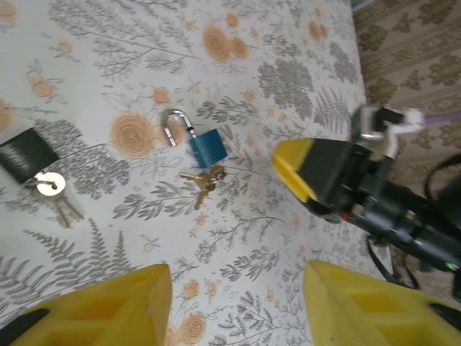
How far must the end effector move forward until its tips are level with the key seen at column 50, row 187?
(A) 20.8cm
(B) 11.1cm
=> B
How far are you from the padlock seen at column 207, row 145? Measure from the fingertips.
(A) 46.3cm
(B) 97.3cm
(C) 10.5cm
(D) 22.0cm
=> D
Determine if the key seen at column 50, row 187 is positioned left of the end effector.
(A) Yes
(B) No
=> A
